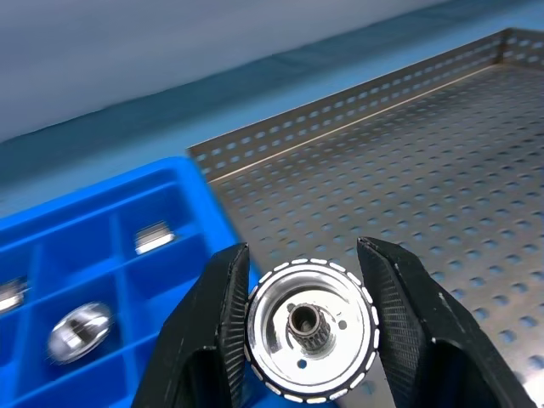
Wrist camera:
Camera distance of the point at (x=339, y=355)? A rough figure will do.

Approximately 83 mm.

What distance separates the point at (x=215, y=65) from the camera? A rough figure will do.

Roughly 521 mm.

Judging by depth only, is the point at (x=334, y=270) nearer to the viewer than the point at (x=431, y=197)? (Y/N)

Y

In terms of depth, which comes first from the camera: the point at (x=328, y=215) or the point at (x=501, y=85)?

The point at (x=328, y=215) is closer to the camera.

Please report the distance between the lens and the point at (x=411, y=234). A rough figure will do.

I'd estimate 239 mm.

